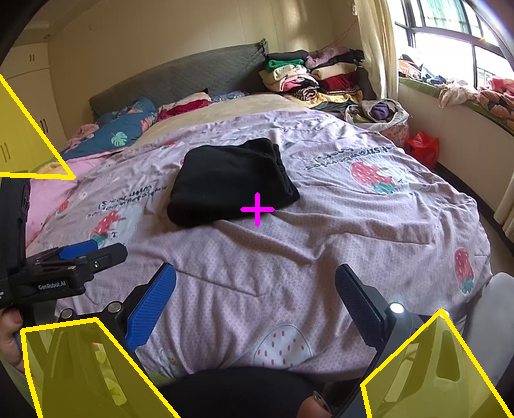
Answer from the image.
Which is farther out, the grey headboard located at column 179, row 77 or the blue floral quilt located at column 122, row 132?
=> the grey headboard
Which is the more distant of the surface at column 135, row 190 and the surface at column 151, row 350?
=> the surface at column 135, row 190
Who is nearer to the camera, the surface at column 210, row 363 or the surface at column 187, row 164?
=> the surface at column 210, row 363
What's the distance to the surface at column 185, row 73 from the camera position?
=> 1.622 metres
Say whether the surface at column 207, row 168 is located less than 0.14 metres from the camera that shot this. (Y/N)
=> N
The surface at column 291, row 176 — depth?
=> 0.367 metres
